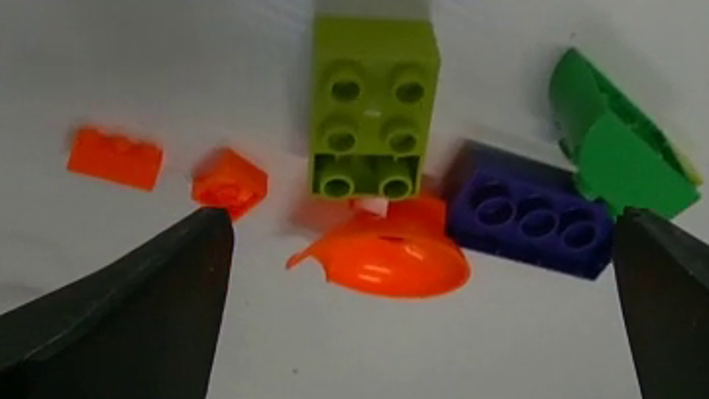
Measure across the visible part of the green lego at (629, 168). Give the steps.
True size ≈ 5.0 cm
Opposite edges: (549, 88), (674, 213)
Apparent size = √((674 − 549)² + (213 − 88)²) = 177 px
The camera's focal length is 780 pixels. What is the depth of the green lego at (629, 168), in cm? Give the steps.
Depth = focal length × true size ÷ apparent size = 780 × 5.0 ÷ 177 = 22.0 cm
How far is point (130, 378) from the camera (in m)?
0.099
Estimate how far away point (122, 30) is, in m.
0.197
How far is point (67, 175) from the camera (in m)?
0.221
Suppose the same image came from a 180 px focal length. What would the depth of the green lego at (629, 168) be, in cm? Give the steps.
Depth = focal length × true size ÷ apparent size = 180 × 5.0 ÷ 177 = 5.1 cm
